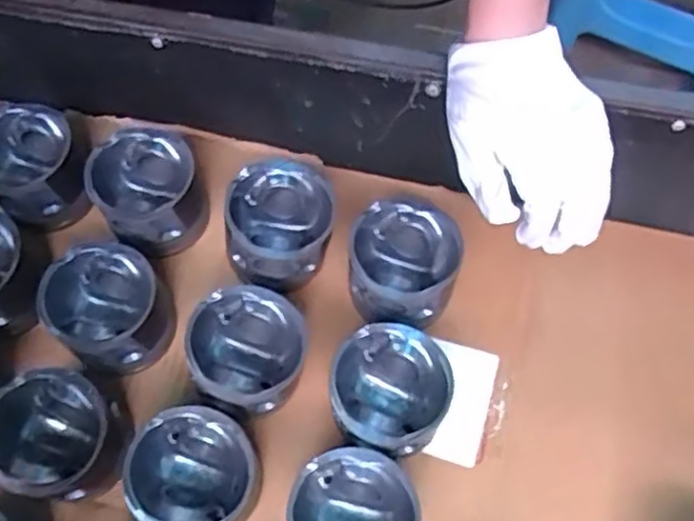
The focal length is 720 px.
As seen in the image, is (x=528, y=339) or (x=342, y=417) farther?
(x=528, y=339)

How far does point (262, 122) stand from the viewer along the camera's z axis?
625 millimetres

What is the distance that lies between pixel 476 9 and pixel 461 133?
7.7 cm

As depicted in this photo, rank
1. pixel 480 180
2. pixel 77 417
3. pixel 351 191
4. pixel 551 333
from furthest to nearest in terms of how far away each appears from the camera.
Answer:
pixel 351 191 > pixel 551 333 > pixel 77 417 > pixel 480 180

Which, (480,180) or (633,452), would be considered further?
(633,452)

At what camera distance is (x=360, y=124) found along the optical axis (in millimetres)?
596

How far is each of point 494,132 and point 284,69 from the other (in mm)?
169

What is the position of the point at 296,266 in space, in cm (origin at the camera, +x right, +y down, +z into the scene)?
(-4.0, 0.5, 55.5)

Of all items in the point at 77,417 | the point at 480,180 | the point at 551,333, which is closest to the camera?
the point at 480,180

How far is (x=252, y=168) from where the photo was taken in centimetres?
55.9

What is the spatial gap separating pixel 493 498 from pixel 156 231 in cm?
33.0

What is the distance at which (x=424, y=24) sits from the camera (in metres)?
1.32

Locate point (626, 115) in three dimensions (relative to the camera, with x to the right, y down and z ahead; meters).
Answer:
(0.197, -0.102, 0.514)

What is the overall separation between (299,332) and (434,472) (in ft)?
0.51

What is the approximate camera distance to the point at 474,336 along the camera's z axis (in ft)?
2.03

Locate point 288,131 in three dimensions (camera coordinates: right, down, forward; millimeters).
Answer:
(-51, -112, 621)

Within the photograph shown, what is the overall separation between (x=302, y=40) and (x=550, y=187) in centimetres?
20.3

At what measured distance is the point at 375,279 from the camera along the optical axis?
53.2 centimetres

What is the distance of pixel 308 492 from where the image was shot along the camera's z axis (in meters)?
0.50

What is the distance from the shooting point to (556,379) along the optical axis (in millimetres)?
575

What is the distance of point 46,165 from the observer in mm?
599

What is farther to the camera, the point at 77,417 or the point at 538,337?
the point at 538,337

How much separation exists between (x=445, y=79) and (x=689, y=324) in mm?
289
